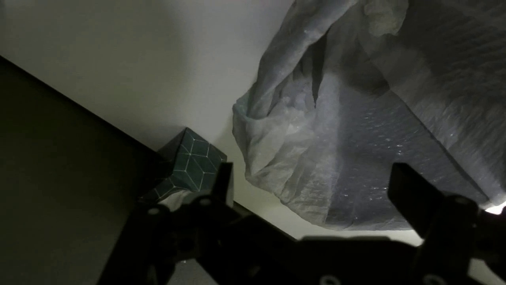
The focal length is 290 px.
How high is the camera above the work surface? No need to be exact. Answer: 464 mm
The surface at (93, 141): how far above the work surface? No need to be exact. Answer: 54 mm
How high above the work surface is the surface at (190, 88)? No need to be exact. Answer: 0 mm
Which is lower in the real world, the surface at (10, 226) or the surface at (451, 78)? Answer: the surface at (451, 78)
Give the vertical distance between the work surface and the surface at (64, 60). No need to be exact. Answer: 0 mm
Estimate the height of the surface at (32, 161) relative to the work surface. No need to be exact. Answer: 148 mm
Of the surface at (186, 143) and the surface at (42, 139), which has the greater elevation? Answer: the surface at (42, 139)
